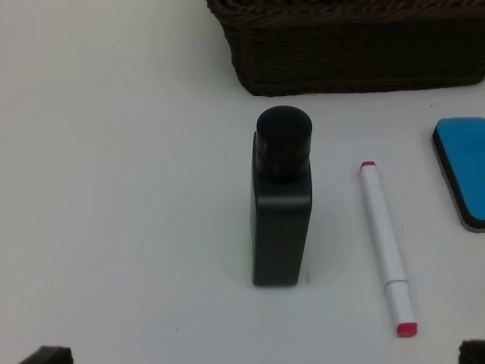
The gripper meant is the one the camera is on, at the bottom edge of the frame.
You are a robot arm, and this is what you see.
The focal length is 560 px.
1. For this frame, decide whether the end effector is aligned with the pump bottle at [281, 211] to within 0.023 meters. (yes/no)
no
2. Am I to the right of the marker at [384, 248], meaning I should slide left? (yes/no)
no
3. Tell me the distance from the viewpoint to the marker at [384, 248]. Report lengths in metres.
approx. 0.421 meters
